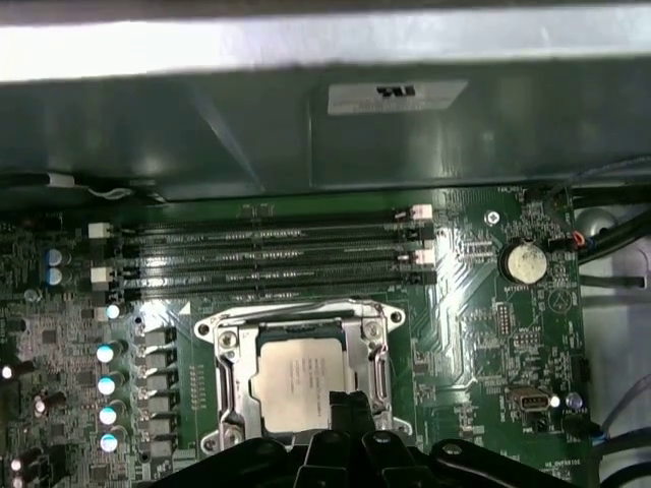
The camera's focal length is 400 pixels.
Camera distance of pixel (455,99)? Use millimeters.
94 millimeters.
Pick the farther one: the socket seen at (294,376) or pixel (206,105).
The socket seen at (294,376).
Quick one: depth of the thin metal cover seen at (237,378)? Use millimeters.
190 millimeters.
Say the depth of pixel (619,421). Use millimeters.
215 millimeters.
